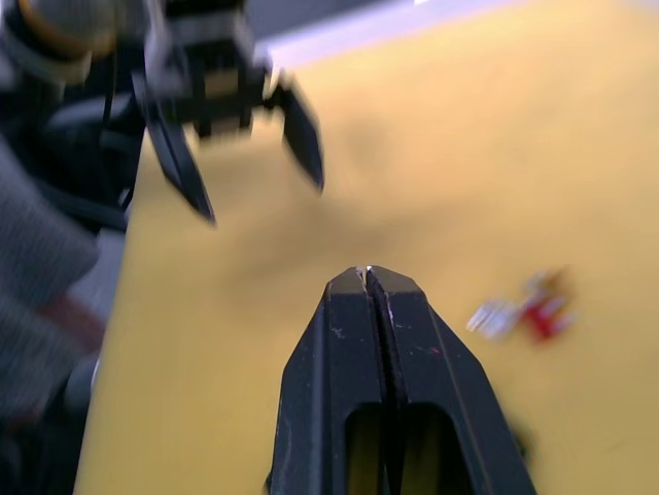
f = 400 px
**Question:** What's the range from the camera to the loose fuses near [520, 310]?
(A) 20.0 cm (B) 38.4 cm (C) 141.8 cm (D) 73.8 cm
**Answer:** A

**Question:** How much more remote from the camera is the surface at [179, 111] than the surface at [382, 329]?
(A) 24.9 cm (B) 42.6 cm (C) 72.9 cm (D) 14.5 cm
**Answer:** D

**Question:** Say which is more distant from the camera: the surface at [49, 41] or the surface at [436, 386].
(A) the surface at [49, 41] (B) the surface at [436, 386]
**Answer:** A

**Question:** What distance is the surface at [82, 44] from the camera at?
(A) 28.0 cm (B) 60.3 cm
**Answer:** A

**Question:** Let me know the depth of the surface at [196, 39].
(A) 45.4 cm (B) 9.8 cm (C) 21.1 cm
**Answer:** C

